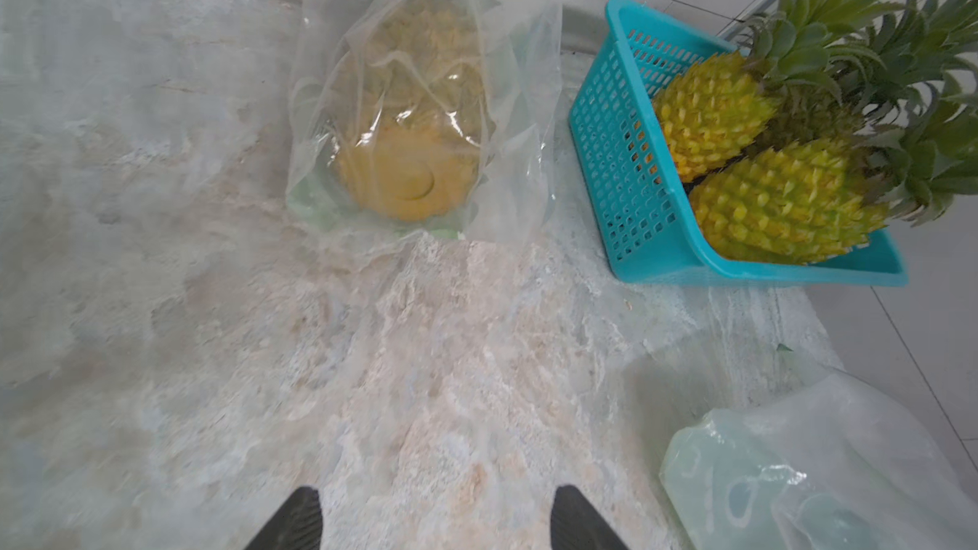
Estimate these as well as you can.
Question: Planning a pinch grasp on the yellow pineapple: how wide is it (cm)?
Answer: 8.3 cm.

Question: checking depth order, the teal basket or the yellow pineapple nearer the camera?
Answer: The yellow pineapple.

